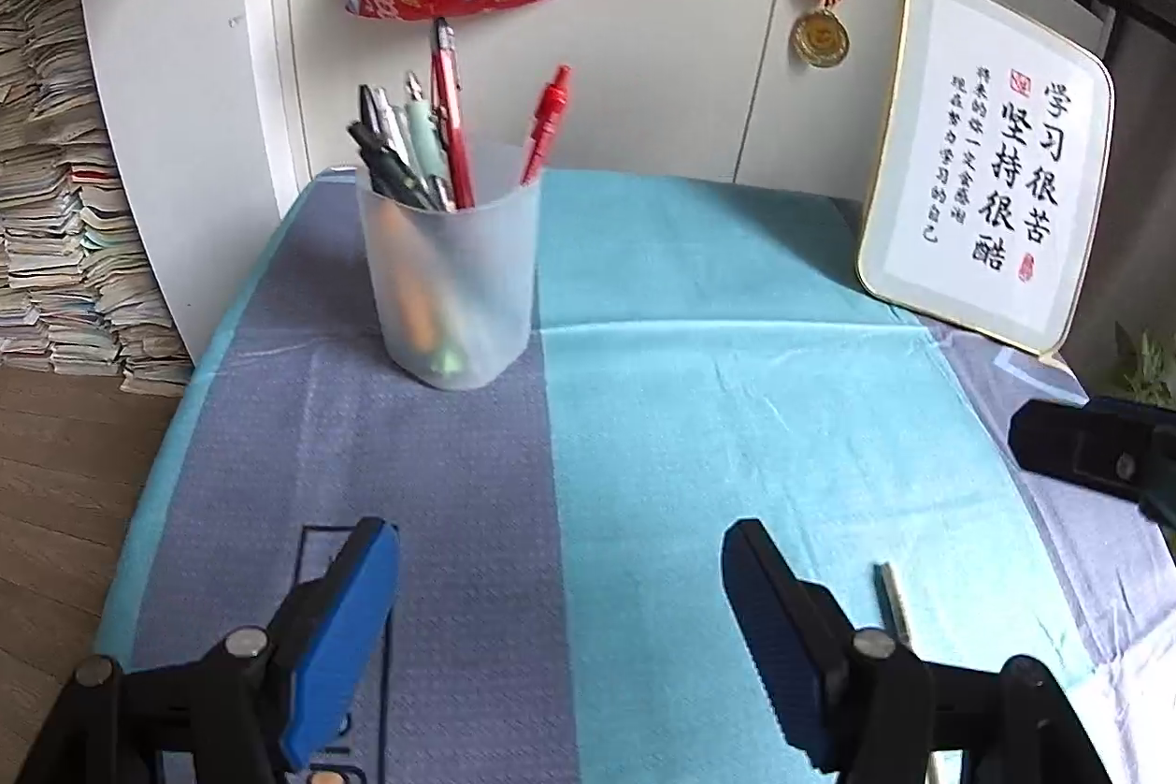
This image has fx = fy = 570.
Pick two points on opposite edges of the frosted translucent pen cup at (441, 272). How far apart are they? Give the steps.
True span ≈ 7.2 cm
Endpoints: (372, 284), (535, 257)
Span in the image = √((535 − 372)² + (284 − 257)²) = 165 px
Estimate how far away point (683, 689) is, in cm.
17.6
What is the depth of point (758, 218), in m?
0.405
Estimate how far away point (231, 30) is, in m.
0.432
